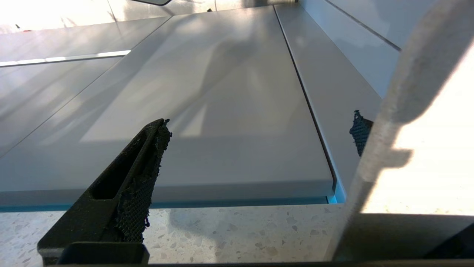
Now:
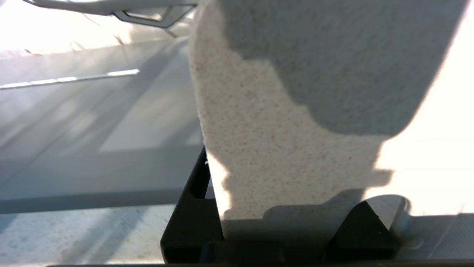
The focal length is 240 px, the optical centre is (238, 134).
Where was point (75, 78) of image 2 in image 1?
[64, 57]
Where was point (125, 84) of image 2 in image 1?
[115, 66]
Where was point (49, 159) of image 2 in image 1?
[27, 148]
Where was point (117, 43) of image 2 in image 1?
[110, 20]
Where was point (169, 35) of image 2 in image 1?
[166, 12]
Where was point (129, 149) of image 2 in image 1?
[113, 140]
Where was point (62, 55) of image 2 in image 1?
[54, 32]
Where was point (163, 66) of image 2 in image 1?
[158, 46]
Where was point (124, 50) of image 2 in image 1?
[118, 27]
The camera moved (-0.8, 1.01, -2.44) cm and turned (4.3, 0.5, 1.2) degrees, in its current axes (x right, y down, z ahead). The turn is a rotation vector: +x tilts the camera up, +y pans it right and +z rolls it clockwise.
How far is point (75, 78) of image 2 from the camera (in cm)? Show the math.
Match in image 1: (64, 57)
Lens distortion: small
With the camera's turn undone = (64, 57) rotated by (-4.3, -0.5, -1.2) degrees = (63, 80)
Shift in x = 63 - 75 = -12 px
Pixels from centre = 63 - 238 = -175 px
Depth = (focal length · move right - pixels from centre · move ahead) / shift = (240 · (-0.8) - (-175) · (-2.44)) / (-12) = (-192 - 427) / (-12) = -619 / (-12) = 51.6 cm
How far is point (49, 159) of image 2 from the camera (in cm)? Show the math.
Match in image 1: (27, 148)
Lens distortion: small
With the camera's turn undone = (27, 148) rotated by (-4.3, -0.5, -1.2) degrees = (22, 171)
Shift in x = 22 - 49 = -27 px
Pixels from centre = 22 - 238 = -216 px
Depth = (focal length · move right - pixels from centre · move ahead) / shift = (240 · (-0.8) - (-216) · (-2.44)) / (-27) = (-192 - 527.04) / (-27) = -719.04 / (-27) = 26.6 cm
